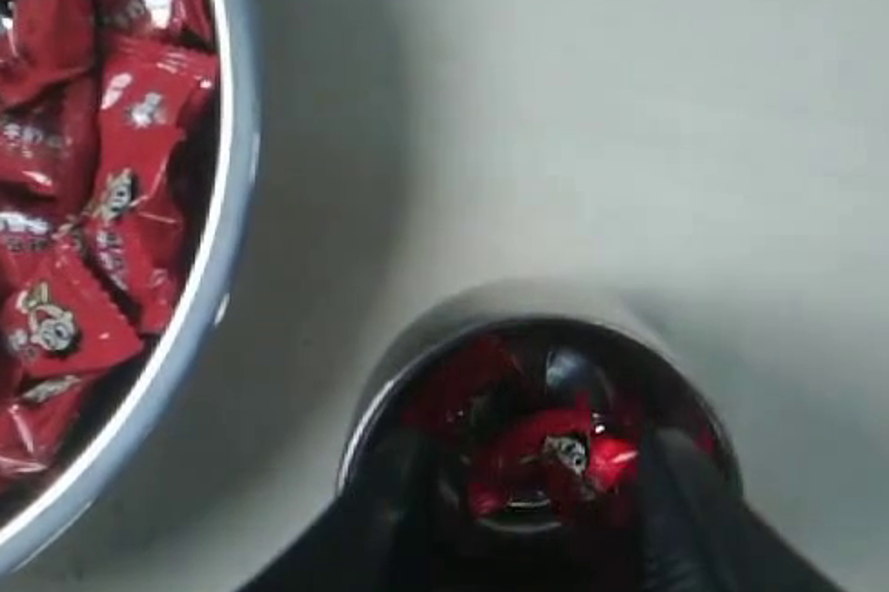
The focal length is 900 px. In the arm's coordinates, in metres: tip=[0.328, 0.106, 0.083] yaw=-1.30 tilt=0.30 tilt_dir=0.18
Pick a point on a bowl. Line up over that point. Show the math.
Bowl: at (10, 530)
Spot straight below the gripper: (525, 384)
Offset right in the image ≈ -0.100 m
Offset up in the image ≈ -0.028 m
Image right, in the arm's axes = (cos(yaw), sin(yaw)) = (cos(-1.30), sin(-1.30)) = (0.267, -0.964)
Image up, in the arm's axes = (-sin(yaw), cos(yaw)) = (0.964, 0.267)
Move = offset right * image right + offset up * image up = -0.100 * (0.267, -0.964) + (-0.028) * (0.964, 0.267) = (-0.054, 0.089) m
New position = tip + move = (0.328, 0.106) + (-0.054, 0.089) = (0.274, 0.195) m
Length of the move = sqrt((-0.054)^2 + 0.089^2) = 0.104 m
Already lined up (within 0.02 m)? 0.104 >= 0.02, so no
